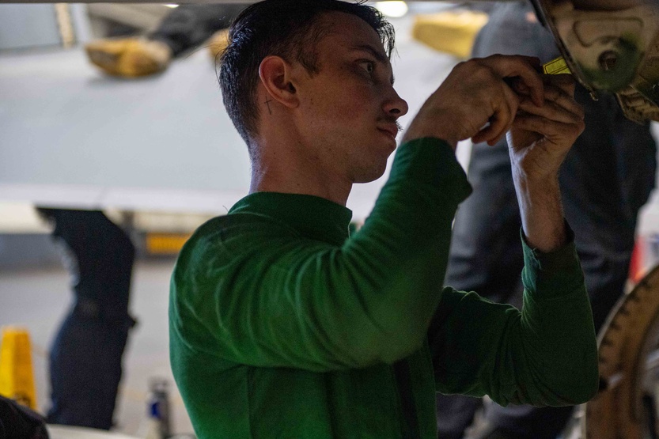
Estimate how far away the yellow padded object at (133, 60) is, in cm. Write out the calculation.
Edge pixels: (88, 60), (171, 52)
True size ≈ 36.2 cm
Apparent size = √((171 − 88)² + (60 − 52)²) = 83 px
Focal length ≈ 840 px
Distance from the camera = focal length × true size ÷ apparent size = 840 × 36.2 ÷ 83 = 366.4 cm
